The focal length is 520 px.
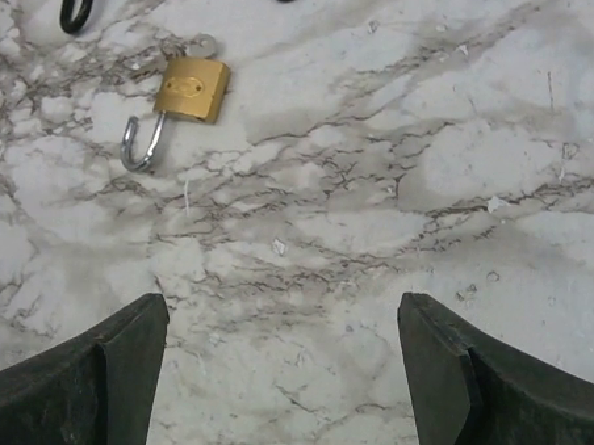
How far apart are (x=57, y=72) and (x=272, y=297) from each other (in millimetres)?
282

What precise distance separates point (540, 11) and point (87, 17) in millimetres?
336

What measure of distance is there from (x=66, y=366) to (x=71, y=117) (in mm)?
366

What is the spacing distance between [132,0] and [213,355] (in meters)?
0.287

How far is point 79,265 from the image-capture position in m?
0.374

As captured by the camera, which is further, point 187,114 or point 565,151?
point 187,114

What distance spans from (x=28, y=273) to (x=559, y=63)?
38.4 centimetres

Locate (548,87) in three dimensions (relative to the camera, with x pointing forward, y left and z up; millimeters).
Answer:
(263, -129, 69)

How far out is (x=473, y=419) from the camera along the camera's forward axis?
0.285 ft

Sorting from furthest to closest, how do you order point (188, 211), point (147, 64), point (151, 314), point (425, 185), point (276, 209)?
point (147, 64) → point (188, 211) → point (276, 209) → point (425, 185) → point (151, 314)

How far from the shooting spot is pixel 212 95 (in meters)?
0.340

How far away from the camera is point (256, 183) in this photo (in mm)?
326

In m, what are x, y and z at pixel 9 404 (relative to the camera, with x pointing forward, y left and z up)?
(0.074, 0.041, -0.026)

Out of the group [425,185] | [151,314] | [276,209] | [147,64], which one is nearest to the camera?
[151,314]

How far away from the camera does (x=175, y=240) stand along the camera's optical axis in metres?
0.342

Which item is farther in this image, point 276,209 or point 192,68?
point 192,68

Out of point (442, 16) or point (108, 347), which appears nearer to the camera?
point (108, 347)

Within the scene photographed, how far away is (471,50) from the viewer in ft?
0.938

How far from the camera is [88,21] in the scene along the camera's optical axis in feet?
1.413

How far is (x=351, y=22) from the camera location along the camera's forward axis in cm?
32.3

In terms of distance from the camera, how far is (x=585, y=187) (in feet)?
0.806

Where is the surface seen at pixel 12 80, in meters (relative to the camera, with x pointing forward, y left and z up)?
(0.457, 0.249, 0.124)

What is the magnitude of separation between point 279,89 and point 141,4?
0.516ft
